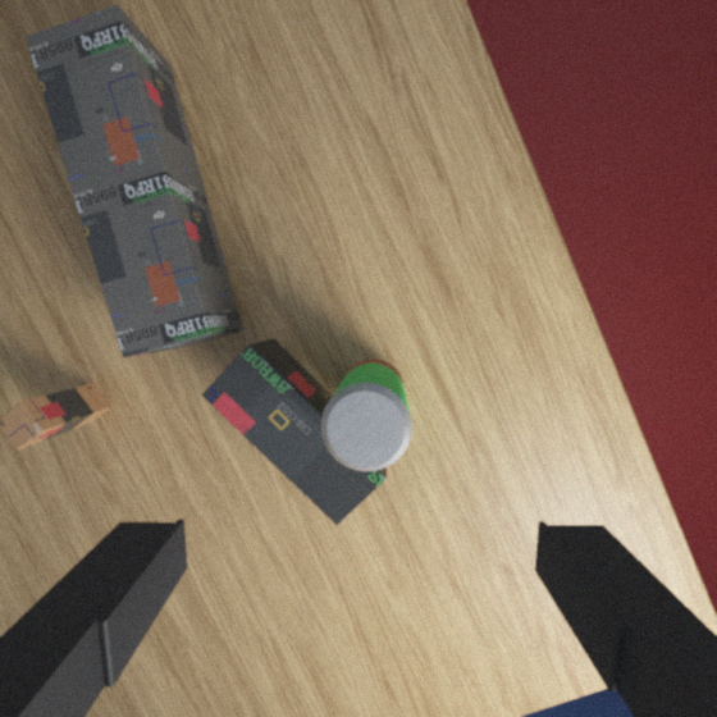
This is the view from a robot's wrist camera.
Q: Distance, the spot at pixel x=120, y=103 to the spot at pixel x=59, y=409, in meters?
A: 0.237
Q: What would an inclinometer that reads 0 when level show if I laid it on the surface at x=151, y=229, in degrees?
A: 0
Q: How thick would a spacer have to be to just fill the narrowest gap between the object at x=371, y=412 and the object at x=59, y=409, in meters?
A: 0.220
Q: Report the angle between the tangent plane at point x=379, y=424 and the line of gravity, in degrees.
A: 90
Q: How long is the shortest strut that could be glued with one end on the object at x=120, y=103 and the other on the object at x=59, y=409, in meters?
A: 0.081
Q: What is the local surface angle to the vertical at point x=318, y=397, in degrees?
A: 0
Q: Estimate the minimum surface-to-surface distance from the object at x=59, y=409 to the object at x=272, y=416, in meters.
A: 0.122
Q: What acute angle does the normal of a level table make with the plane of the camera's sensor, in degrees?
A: 82
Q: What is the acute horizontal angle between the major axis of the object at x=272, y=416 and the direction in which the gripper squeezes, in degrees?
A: 44
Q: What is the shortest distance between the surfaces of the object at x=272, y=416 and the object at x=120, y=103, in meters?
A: 0.024
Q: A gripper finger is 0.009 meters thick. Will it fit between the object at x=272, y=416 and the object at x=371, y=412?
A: no
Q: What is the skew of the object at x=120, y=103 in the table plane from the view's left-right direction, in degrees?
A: 76
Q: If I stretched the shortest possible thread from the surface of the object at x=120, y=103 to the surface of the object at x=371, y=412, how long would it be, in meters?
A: 0.101
